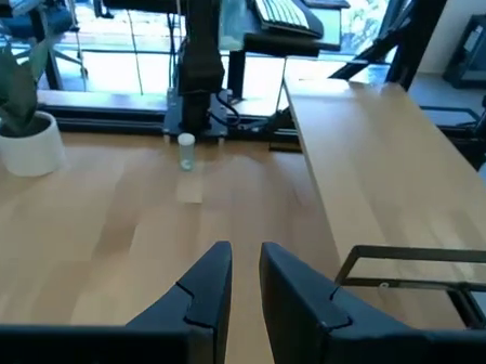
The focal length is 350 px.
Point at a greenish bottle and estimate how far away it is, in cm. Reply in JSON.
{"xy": [185, 146], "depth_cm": 59.2}
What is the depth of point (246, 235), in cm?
51.5
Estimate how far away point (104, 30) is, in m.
2.953
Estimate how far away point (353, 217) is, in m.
0.345
